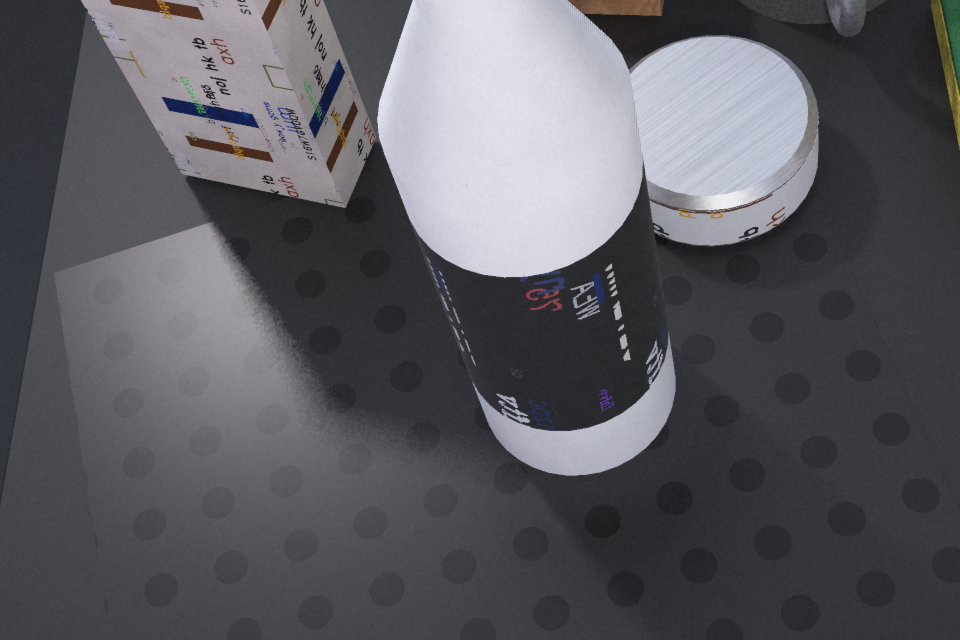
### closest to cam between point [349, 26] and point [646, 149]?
Point [646, 149].

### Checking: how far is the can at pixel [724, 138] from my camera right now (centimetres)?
64.9 cm.

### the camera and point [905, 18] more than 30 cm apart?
Yep.

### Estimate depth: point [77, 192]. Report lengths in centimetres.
73.8 cm.

